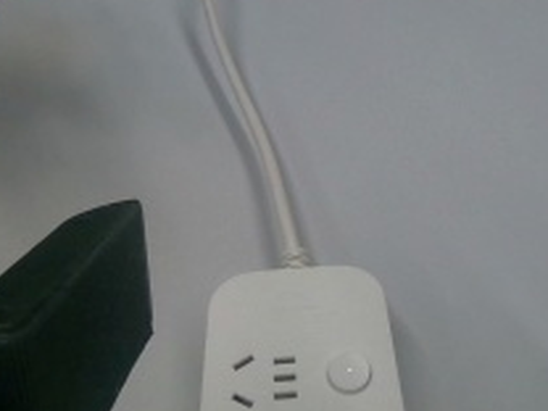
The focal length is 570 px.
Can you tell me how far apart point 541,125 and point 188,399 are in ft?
0.812

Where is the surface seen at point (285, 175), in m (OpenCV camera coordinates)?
(0.007, -0.017, 0.312)

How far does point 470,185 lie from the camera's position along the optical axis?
0.297 meters

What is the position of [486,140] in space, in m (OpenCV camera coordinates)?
(0.122, -0.037, 0.320)

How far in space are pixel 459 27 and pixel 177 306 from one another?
0.288m

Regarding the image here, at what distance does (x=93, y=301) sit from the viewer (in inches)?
2.94

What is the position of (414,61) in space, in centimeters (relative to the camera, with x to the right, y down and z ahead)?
(9.5, -9.6, 37.6)

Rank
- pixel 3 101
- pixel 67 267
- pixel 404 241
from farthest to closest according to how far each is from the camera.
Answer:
pixel 3 101, pixel 404 241, pixel 67 267

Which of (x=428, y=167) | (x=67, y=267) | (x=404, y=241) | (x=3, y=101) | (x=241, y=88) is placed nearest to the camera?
(x=67, y=267)

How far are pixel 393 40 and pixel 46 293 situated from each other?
369mm

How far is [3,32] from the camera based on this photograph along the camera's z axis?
0.429 metres

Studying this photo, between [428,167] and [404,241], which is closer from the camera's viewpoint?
[404,241]

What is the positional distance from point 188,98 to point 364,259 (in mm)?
163

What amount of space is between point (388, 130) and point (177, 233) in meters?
0.135

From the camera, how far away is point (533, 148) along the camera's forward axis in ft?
1.027

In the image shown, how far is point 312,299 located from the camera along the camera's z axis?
0.720 feet

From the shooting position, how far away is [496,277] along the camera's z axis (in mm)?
257

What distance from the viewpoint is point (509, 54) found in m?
0.376

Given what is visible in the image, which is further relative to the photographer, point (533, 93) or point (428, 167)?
point (533, 93)

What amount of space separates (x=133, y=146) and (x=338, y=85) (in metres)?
0.132

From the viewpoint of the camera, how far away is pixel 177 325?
0.828 ft

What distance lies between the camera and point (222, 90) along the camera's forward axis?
1.204 feet

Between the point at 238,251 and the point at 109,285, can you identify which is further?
the point at 238,251
